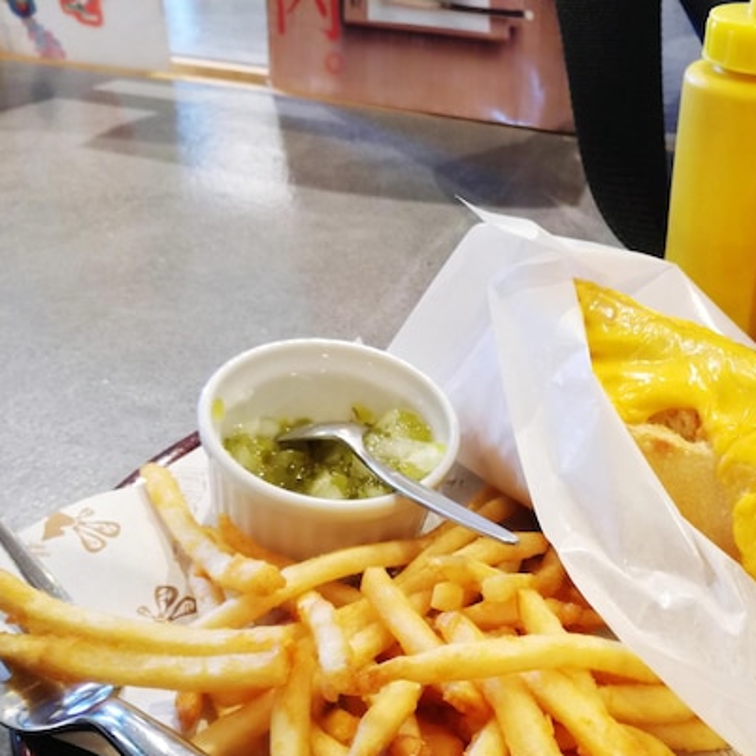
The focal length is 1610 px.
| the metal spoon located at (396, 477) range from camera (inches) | 17 |
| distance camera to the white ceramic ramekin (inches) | 18 |
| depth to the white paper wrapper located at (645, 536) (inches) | 16 |
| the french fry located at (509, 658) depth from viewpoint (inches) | 14 |
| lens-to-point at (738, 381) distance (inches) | 17 |
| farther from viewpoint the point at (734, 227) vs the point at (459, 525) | point at (734, 227) |
